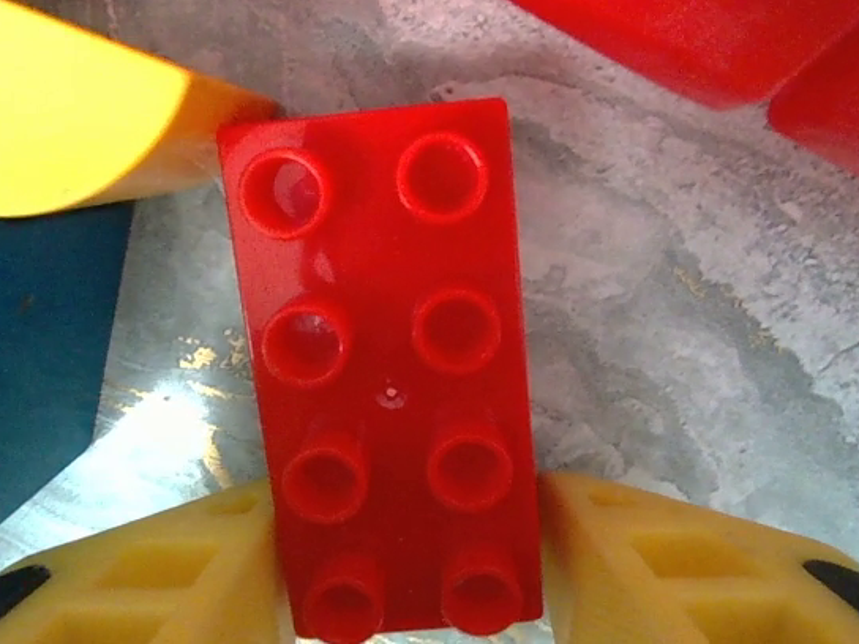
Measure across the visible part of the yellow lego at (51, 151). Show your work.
True span ~ 1.8 cm
Edges: (27, 216), (96, 35)
Span in the image = sqrt((96 - 27)**2 + (216 - 35)**2) = 194 px
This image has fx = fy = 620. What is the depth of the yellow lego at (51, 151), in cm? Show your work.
Distance from the camera = focal length * true span / span in the image = 620 * 1.8 / 194 = 5.8 cm
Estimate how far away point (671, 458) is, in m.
0.09
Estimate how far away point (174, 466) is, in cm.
9.3
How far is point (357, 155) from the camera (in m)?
0.07
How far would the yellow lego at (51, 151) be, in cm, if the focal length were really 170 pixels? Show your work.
Distance from the camera = focal length * true span / span in the image = 170 * 1.8 / 194 = 1.6 cm
